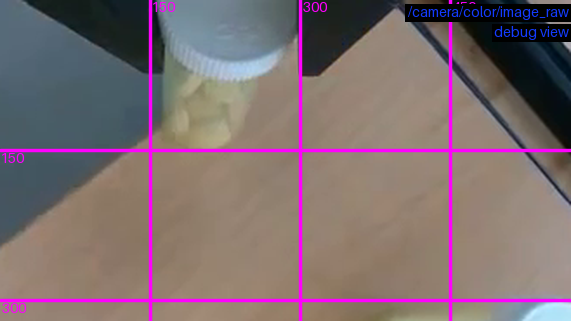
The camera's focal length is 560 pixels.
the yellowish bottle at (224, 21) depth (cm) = 10
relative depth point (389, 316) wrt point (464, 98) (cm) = -3
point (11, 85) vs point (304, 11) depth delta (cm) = 10
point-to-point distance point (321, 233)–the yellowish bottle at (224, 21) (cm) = 8
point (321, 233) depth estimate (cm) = 16
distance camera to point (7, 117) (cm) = 19
